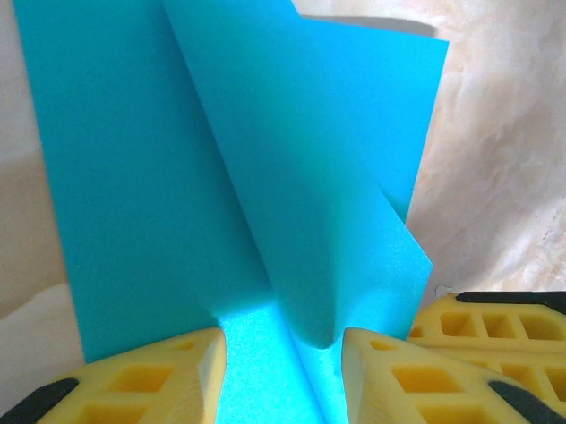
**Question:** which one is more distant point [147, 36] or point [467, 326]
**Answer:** point [467, 326]

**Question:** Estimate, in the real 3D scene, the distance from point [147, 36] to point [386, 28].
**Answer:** approx. 59 mm

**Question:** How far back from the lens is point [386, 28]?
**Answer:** approx. 88 mm

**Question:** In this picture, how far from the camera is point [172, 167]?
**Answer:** approx. 69 mm

